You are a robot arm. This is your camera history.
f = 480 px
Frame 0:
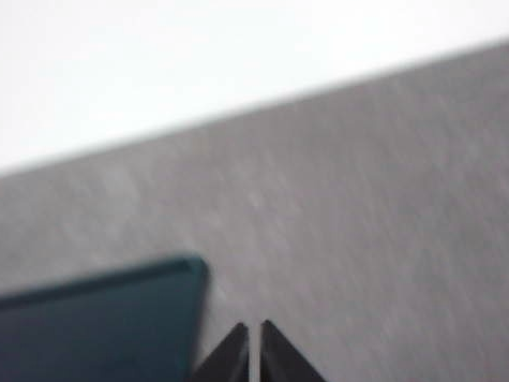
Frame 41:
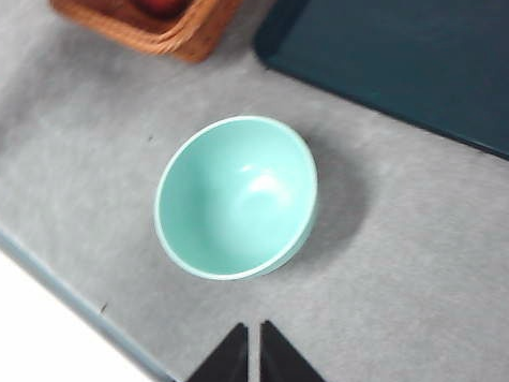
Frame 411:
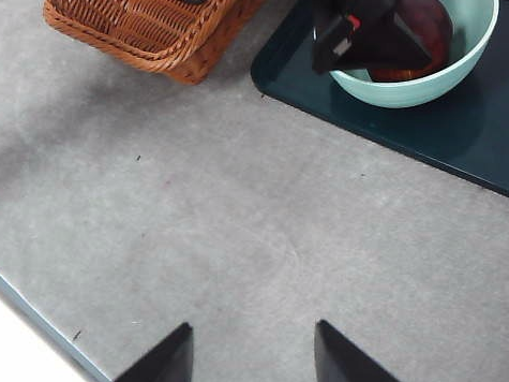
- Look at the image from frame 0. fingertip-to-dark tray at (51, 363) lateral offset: 14.7cm to the left
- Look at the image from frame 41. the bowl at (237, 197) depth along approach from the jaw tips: 26.1cm
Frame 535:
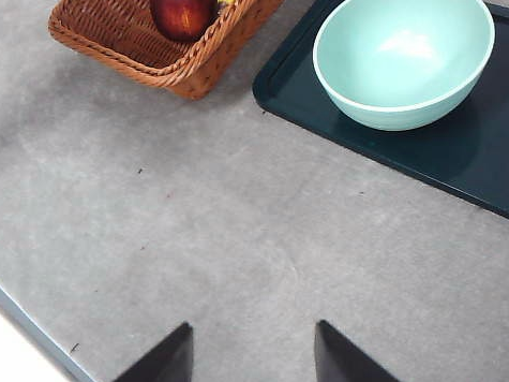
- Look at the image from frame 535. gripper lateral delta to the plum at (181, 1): 6.2cm to the left
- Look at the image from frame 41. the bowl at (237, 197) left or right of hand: Left
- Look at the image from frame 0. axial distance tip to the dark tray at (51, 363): 19.0cm
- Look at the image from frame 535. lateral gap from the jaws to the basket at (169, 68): 6.6cm to the left
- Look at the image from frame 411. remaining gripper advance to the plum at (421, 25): 23.7cm
